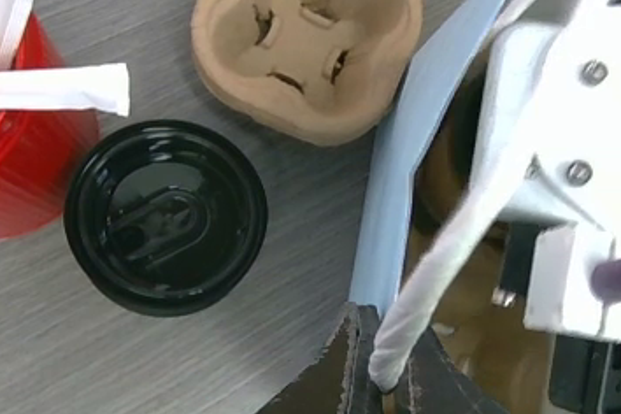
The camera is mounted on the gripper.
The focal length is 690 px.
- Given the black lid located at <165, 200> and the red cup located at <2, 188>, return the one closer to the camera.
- the red cup
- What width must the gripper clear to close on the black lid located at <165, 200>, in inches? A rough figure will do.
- 3 inches
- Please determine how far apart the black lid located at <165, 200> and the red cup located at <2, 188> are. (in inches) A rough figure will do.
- 3 inches
